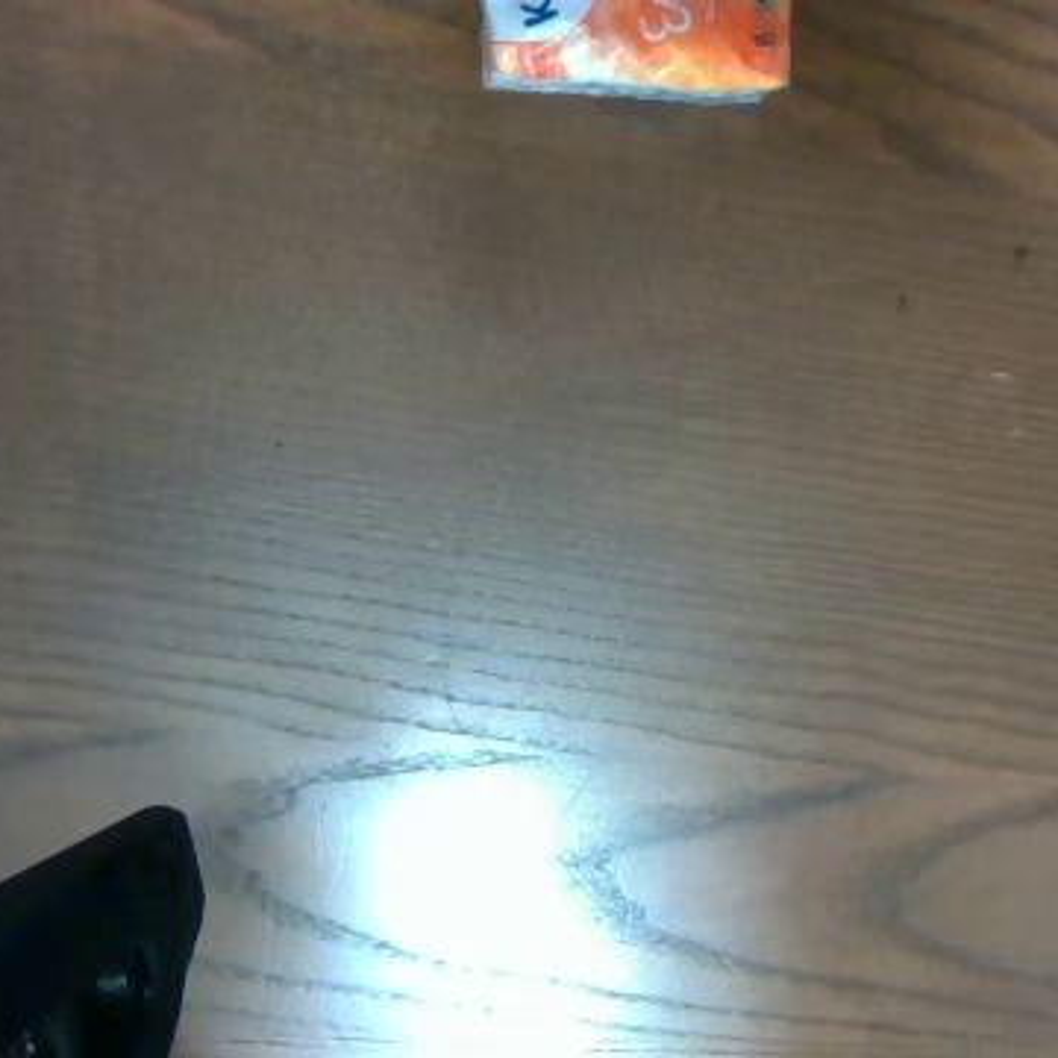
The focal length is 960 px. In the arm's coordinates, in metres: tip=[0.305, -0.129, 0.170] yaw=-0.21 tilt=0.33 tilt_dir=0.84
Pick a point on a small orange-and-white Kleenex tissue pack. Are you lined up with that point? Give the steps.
Small orange-and-white Kleenex tissue pack: at (674, 48)
Going straight down, the gripper lands at: (532, 544)
Gap right in the picture ≈ 0.033 m
Gap up in the picture ≈ 0.125 m
Picture right, in the arm's axes = (cos(yaw), sin(yaw)) = (cos(-0.21), sin(-0.21)) = (0.978, -0.208)
Picture up, in the arm's axes = (-sin(yaw), cos(yaw)) = (0.208, 0.978)
Move = gap right * picture right + gap up * picture up = 0.033 * (0.978, -0.208) + 0.125 * (0.208, 0.978) = (0.058, 0.115) m
New position = tip + move = (0.305, -0.129) + (0.058, 0.115) = (0.363, -0.014) m
Distance to move = sqrt(0.058^2 + 0.115^2) = 0.129 m
Lined up (within 0.02 m)? 0.129 >= 0.02, so no
